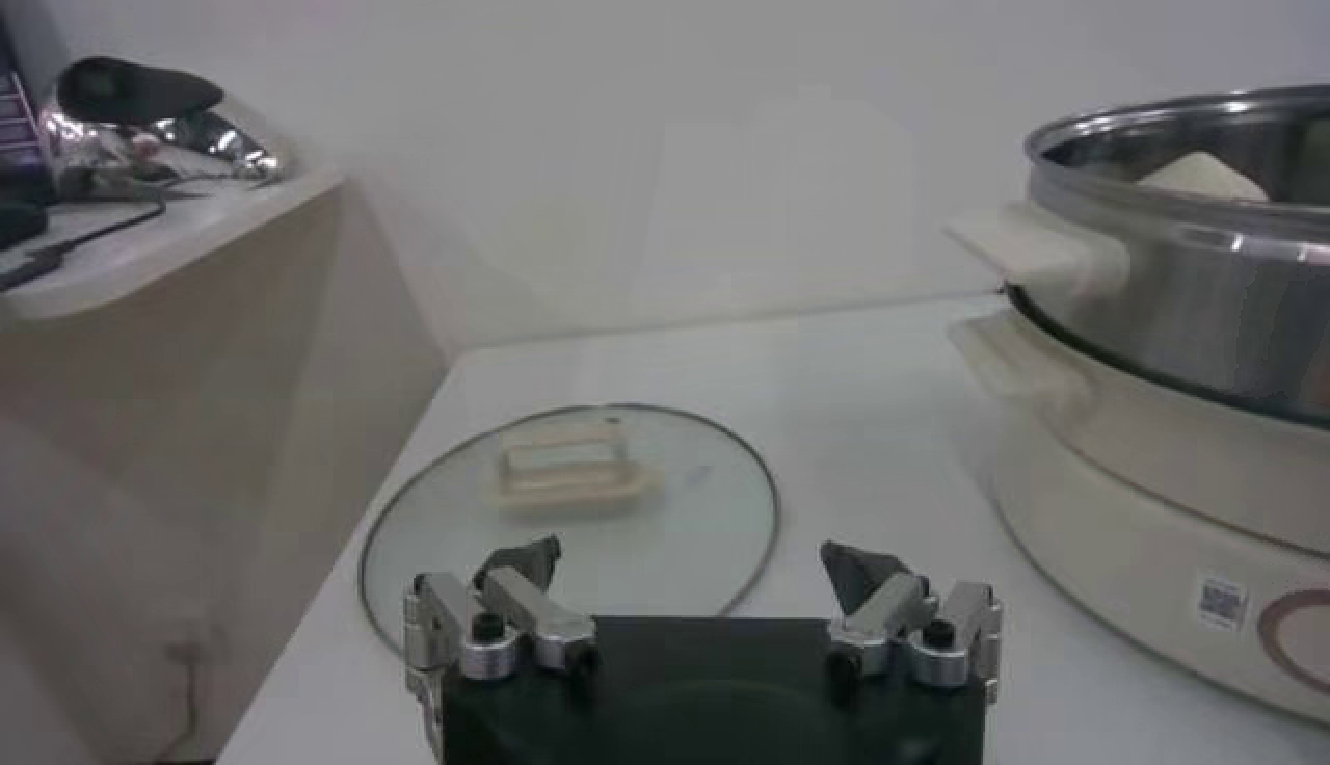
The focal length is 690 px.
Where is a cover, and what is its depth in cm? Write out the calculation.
Location: (570, 520)
Opposite edges: (362, 547), (776, 493)
Apparent size = √((776 − 362)² + (547 − 493)²) = 418 px
True size ≈ 28.4 cm
Depth = focal length × true size ÷ apparent size = 690 × 28.4 ÷ 418 = 46.9 cm
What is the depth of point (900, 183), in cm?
65.6
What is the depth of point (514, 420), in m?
0.595
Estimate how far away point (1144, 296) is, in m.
0.264
